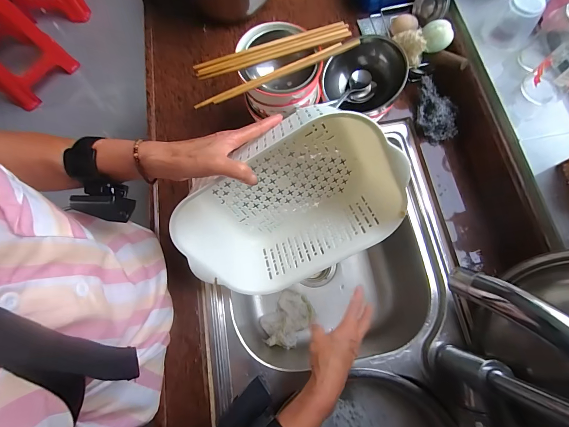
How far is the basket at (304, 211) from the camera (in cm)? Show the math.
Edge pixels: (191, 271), (390, 143)
Actual size ≈ 36.1 cm
Size in the image = sqrt((390 - 191)^2 + (271 - 143)^2) = 237 px
Focal length ≈ 290 px
Depth = focal length * actual size / size in the image = 290 * 36.1 / 237 = 44.2 cm
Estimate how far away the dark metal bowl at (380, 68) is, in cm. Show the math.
Edge pixels: (321, 77), (408, 77)
Actual size ≈ 14.7 cm
Size in the image = 408 - 321 = 87 px
Depth = focal length * actual size / size in the image = 290 * 14.7 / 87 = 49.0 cm
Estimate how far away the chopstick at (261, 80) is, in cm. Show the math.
Edge pixels: (196, 108), (345, 45)
Actual size ≈ 23.6 cm
Size in the image = sqrt((345 - 196)^2 + (108 - 45)^2) = 162 px
Depth = focal length * actual size / size in the image = 290 * 23.6 / 162 = 42.2 cm
